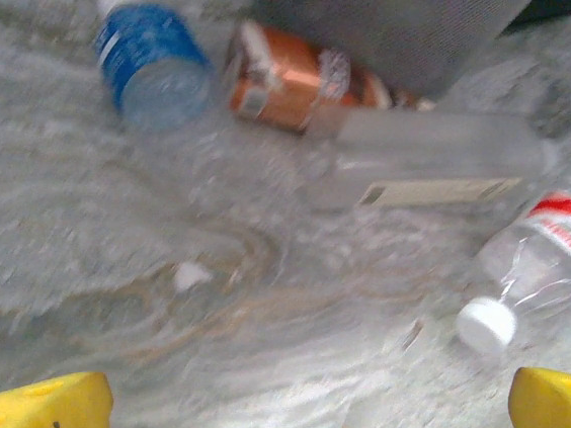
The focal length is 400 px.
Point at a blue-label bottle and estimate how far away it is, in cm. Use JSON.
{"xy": [151, 62], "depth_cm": 22.1}
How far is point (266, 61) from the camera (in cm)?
24.2
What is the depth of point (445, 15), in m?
0.255
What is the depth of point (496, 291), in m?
0.260
